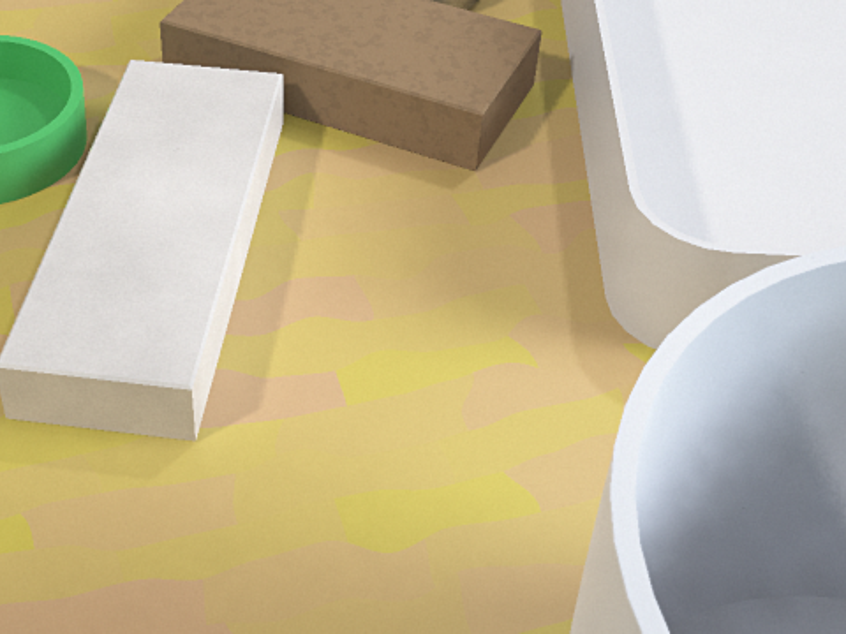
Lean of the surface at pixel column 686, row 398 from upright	1 degree
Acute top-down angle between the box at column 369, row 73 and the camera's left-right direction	23 degrees
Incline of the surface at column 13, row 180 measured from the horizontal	88 degrees
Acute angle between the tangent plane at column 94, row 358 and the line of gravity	90 degrees
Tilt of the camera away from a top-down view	46 degrees
